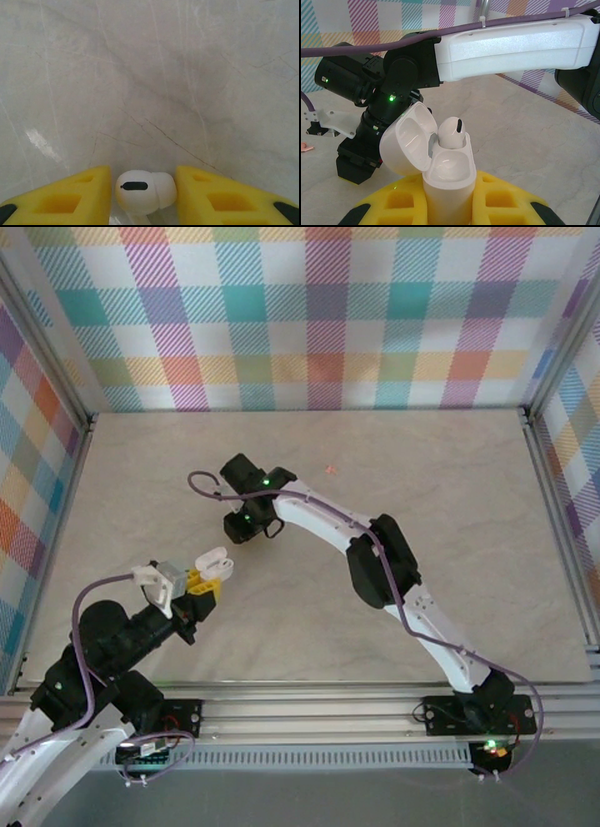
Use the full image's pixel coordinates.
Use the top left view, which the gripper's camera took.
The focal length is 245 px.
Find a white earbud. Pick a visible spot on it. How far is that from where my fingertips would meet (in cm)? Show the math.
Where the fingertips would meet: at (142, 178), depth ≈ 9.3 cm
White earbud: at (144, 191), depth ≈ 8.4 cm
Ahead = object depth − fingertip depth = 8.4 − 9.3 = -0.9 cm
Right of the fingertips ≈ 0.1 cm
Down from the fingertips ≈ 0.2 cm
Total distance = √(ahead² + right² + down²) = √((-0.9)² + 0.1² + 0.2²) = 0.9 cm
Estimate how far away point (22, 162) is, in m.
0.106
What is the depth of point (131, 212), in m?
0.087
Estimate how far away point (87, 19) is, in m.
0.098
